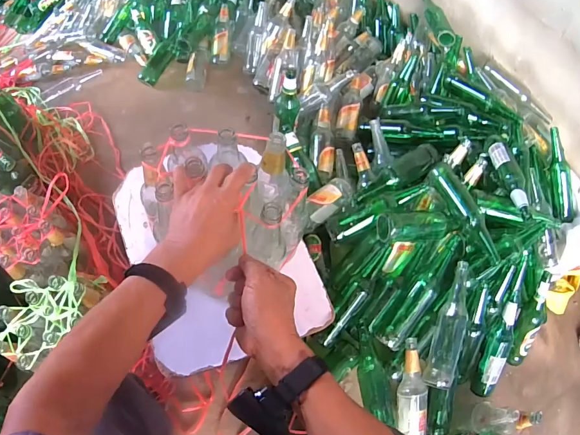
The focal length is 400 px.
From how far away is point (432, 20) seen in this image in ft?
3.525

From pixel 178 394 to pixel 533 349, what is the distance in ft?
3.132

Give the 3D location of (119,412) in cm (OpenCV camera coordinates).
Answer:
(-18.9, 22.5, 38.5)

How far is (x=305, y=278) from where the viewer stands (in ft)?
2.453

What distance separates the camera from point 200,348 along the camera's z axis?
653 millimetres

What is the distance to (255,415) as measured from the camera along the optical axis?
36.8 cm

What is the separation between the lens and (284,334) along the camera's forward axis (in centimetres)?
38.8

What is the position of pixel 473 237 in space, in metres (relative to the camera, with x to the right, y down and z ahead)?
(0.416, 0.032, 0.824)

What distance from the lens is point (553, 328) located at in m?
0.961

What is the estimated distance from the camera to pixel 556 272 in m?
0.927

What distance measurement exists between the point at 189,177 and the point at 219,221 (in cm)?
10.9

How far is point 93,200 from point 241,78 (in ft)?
2.093

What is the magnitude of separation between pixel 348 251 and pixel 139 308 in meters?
0.666

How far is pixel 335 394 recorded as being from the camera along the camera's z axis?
0.363m

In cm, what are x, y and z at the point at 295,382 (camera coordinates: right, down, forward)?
(1.0, 15.7, 36.2)

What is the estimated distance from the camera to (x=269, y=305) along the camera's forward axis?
40.5cm
